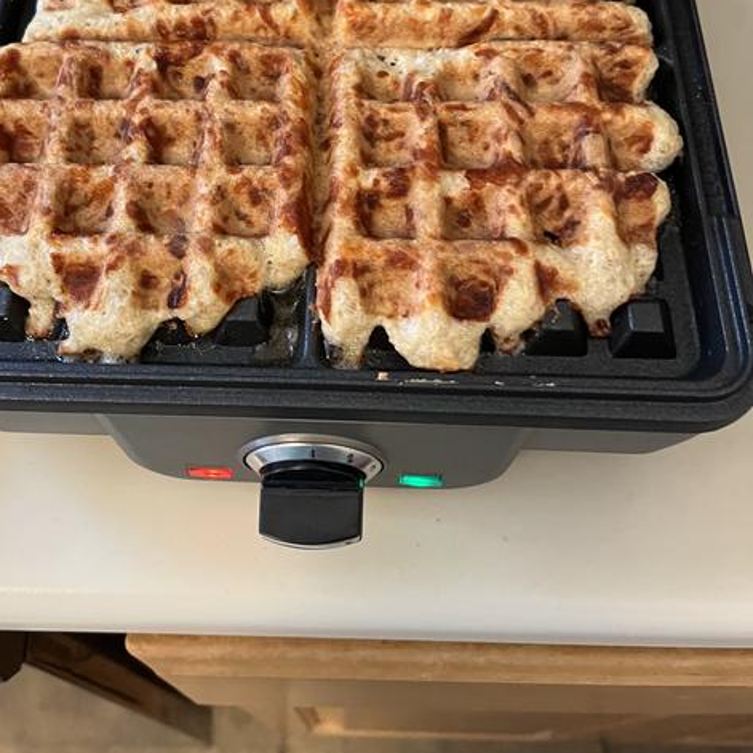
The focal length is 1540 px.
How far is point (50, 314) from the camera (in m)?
0.47
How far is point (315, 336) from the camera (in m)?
0.45
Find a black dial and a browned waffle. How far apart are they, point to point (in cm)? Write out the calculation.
Black dial: at (310, 502), depth ~ 45.4 cm
Browned waffle: at (408, 127), depth ~ 48.6 cm
Offset across the image ~ 11.7 cm
Depth offset = 48.6 - 45.4 = 3.2 cm
Straight-line distance = sqrt(offset across the image**2 + depth offset**2) = sqrt(11.7**2 + 3.2**2) = 12.1 cm
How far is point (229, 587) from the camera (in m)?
0.49
